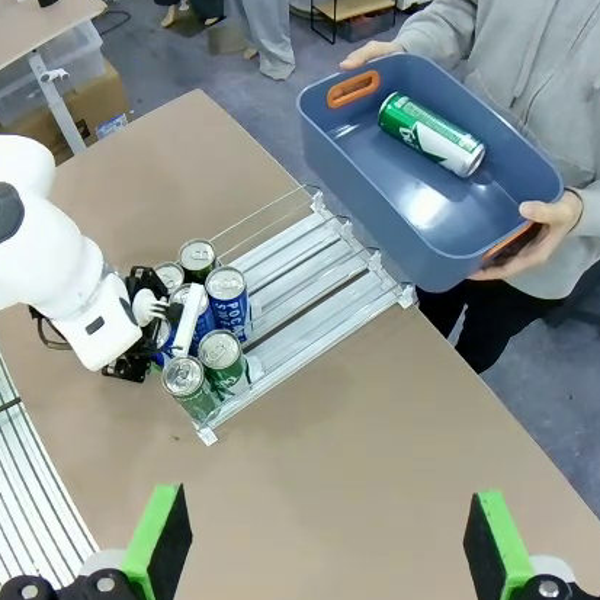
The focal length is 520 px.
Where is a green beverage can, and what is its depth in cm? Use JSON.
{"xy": [224, 362], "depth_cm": 62.0}
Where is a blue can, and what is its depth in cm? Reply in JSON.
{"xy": [227, 289], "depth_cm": 65.6}
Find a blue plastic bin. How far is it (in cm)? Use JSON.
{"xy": [443, 224], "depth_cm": 61.5}
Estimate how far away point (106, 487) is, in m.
0.70
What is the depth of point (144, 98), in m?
2.20
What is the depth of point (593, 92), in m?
0.50
